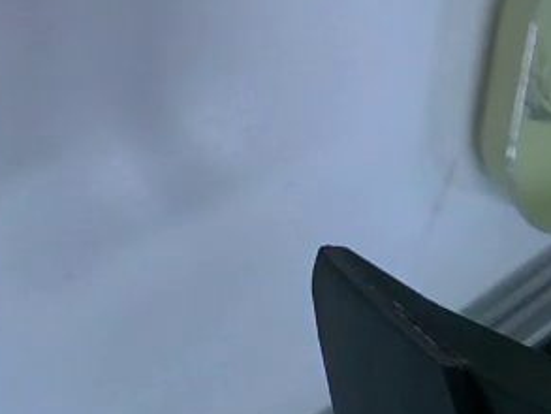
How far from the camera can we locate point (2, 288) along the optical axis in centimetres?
25.8

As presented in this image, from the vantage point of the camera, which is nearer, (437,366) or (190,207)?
(437,366)

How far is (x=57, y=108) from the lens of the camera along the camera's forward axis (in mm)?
249

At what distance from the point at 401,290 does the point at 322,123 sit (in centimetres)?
20.3

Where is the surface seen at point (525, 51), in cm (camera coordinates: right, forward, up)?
(10.6, 33.5, 6.7)

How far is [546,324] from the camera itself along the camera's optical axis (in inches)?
16.90

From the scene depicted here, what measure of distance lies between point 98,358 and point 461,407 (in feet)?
0.76

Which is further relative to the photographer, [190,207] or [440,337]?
[190,207]

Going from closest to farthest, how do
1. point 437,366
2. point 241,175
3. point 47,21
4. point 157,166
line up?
point 437,366 < point 47,21 < point 157,166 < point 241,175

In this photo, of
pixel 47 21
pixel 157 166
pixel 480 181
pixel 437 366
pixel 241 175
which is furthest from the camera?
pixel 480 181

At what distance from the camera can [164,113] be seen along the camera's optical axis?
273 millimetres

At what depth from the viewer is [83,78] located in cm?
25.1

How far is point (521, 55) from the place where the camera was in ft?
1.10

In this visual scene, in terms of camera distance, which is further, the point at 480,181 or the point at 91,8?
the point at 480,181

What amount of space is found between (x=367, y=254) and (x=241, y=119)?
0.10 meters

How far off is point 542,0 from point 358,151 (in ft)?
0.33

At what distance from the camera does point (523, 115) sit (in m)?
0.38

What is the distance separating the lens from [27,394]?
278 mm

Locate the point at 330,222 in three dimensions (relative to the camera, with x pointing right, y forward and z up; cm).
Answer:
(2.3, 33.5, -0.7)

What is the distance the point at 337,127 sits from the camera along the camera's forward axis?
0.32 meters

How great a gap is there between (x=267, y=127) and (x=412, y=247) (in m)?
0.11

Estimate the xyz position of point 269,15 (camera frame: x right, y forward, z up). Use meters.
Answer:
(-0.002, 0.285, 0.073)

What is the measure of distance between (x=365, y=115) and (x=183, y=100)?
0.09 m
